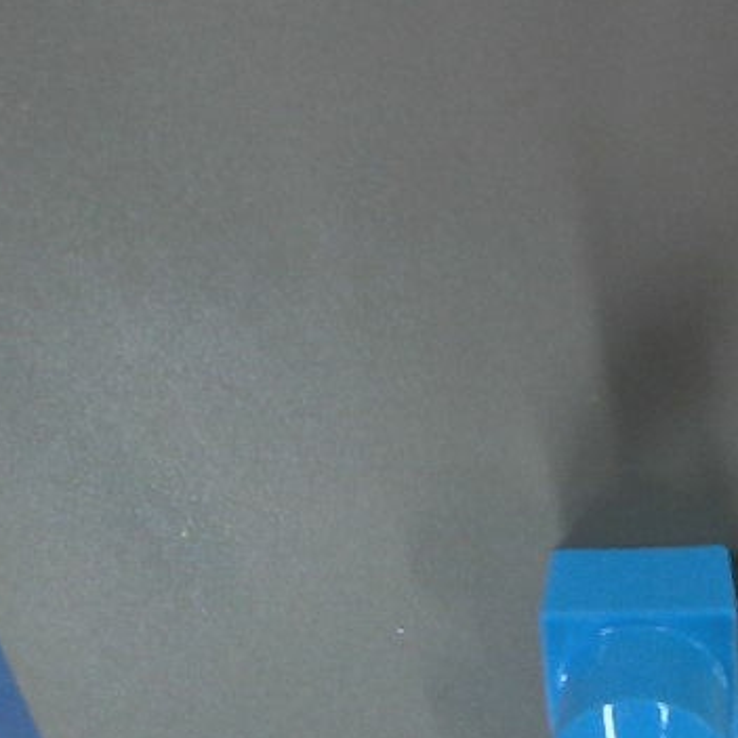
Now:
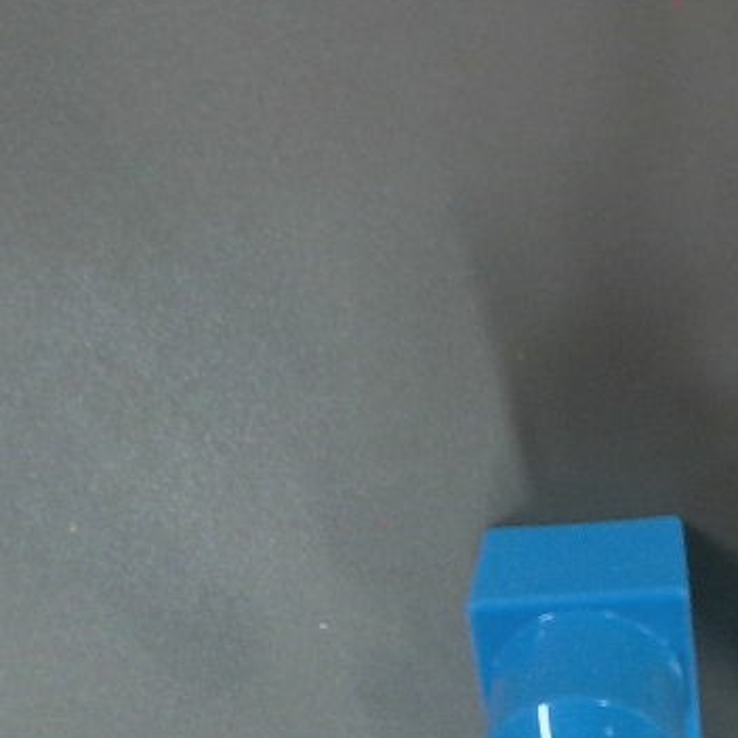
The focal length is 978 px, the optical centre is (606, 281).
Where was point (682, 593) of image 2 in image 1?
[730, 613]
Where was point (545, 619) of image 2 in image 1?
[607, 632]
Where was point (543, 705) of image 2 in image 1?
[607, 706]
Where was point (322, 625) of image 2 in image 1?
[400, 630]
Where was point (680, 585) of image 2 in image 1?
[728, 606]
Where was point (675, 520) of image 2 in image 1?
[723, 548]
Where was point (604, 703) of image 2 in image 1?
[661, 705]
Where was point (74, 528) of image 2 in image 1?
[186, 534]
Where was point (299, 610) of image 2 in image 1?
[380, 615]
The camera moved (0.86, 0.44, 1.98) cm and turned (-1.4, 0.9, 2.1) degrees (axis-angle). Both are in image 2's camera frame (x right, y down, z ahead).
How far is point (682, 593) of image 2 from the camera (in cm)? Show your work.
Same point in image 1: (730, 613)
Lens distortion: small
Without the rotation = (730, 613) rotated by (1.4, -0.9, -2.1) degrees = (725, 582)
Parallax in x = 725 - 682 = 43 px
Pixels from centre = 725 - 606 = 119 px
Depth = (focal length * move right - pixels from centre * move ahead) / parallax = (978 * 0.86 - 119 * 1.98) / 43 = (841.08 - 235.62) / 43 = 605.46 / 43 = 14.1 cm
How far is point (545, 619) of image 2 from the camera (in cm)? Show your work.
Same point in image 1: (607, 632)
Lens distortion: small
Without the rotation = (607, 632) rotated by (1.4, -0.9, -2.1) degrees = (604, 605)
Parallax in x = 604 - 545 = 59 px
Pixels from centre = 604 - 606 = -2 px
Depth = (focal length * move right - pixels from centre * move ahead) / parallax = (978 * 0.86 - (-2) * 1.98) / 59 = (841.08 - (-3.96)) / 59 = 845.04 / 59 = 14.3 cm
